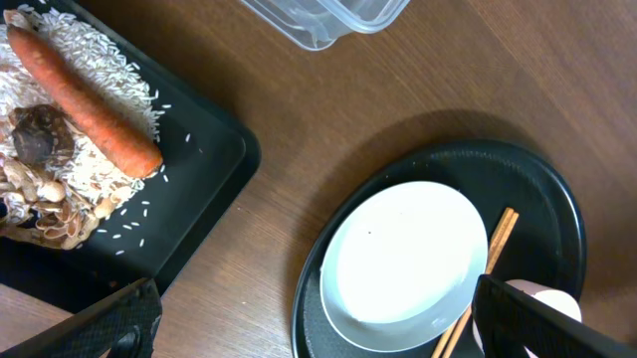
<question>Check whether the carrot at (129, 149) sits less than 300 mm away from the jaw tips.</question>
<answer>Yes</answer>
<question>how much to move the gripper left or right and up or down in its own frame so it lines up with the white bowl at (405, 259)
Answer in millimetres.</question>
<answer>Right: 92 mm / down: 154 mm</answer>
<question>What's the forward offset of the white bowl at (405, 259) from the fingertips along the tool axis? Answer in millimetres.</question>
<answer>201 mm</answer>
